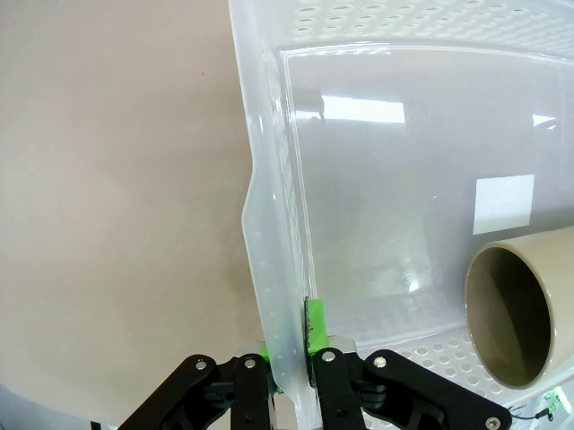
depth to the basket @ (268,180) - 3.7 inches.
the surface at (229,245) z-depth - 7.8 inches.
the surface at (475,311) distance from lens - 7.2 inches.
